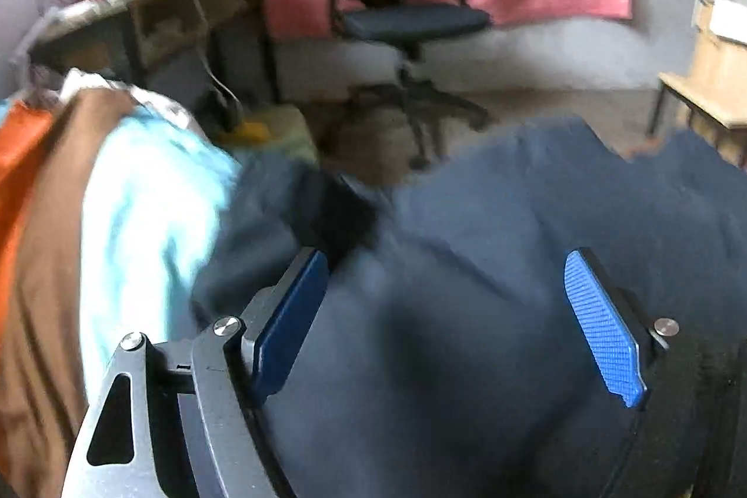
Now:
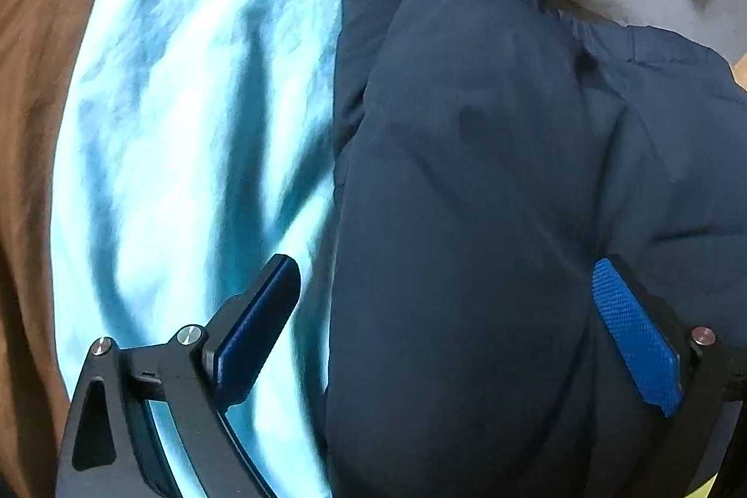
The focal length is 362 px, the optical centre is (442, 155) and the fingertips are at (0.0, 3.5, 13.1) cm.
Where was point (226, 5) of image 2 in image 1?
[153, 249]
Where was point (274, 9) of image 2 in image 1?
[180, 247]
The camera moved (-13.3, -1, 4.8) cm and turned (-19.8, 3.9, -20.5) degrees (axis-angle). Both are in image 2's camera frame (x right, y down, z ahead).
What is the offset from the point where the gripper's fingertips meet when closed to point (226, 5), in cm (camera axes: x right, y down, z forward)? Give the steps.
Match in image 1: (153, 249)
Lens distortion: too large to triangulate
Depth ≈ 14.1 cm
Right of the camera ≈ -10.4 cm
Down from the camera ≈ -7.2 cm
From the fingertips = (right, down, depth) − fingertips = (-10.4, -7.2, 14.1) − (0.0, 3.5, 13.1) = (-10.4, -10.7, 1.0) cm
Between the fingers? no
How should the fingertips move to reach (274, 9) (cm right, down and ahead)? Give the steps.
Match in image 1: (180, 247)
Lens distortion: too large to triangulate
Depth ≈ 15.4 cm
Right of the camera ≈ -8.3 cm
Down from the camera ≈ -7.2 cm
From the fingertips = (right, down, depth) − fingertips = (-8.3, -7.2, 15.4) − (0.0, 3.5, 13.1) = (-8.3, -10.7, 2.3) cm
Between the fingers? no
